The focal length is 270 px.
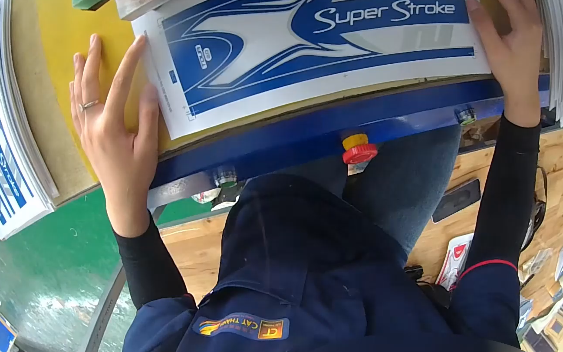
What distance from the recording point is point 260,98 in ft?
0.699

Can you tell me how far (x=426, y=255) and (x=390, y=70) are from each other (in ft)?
2.178

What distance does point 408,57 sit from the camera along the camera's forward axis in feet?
0.642

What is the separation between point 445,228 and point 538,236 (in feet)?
1.902

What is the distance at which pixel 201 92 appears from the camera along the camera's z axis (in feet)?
0.695

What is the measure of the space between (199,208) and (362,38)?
1.435 metres

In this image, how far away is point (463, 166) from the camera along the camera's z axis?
54.5cm

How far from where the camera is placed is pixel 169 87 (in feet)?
0.682

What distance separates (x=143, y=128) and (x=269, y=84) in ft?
0.370

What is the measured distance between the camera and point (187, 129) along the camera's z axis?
0.222 m

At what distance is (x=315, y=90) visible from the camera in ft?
0.694

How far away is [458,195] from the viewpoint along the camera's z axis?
0.561 metres

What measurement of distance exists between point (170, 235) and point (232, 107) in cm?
50.5

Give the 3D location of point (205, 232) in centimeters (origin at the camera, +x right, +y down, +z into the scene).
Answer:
(-18.4, 13.1, 61.2)

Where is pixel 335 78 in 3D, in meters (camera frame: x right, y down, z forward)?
(0.043, -0.080, 0.207)

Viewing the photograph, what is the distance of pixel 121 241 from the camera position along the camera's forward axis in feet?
0.834

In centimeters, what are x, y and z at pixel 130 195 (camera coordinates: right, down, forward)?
(-14.3, 1.6, 22.1)

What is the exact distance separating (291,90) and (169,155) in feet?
0.437
